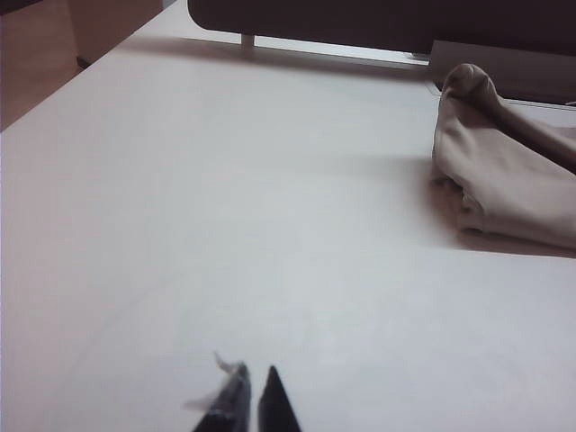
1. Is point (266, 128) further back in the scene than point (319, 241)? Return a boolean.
true
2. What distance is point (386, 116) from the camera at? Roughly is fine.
Roughly 21 inches.
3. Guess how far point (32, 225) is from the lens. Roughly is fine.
12 inches from the camera.
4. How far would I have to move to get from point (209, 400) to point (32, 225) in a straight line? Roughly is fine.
Approximately 8 inches.
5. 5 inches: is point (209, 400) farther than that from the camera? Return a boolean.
true
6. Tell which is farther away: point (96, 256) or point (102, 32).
The more distant is point (102, 32).
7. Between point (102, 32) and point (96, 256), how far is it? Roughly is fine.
About 76 inches, straight-line.
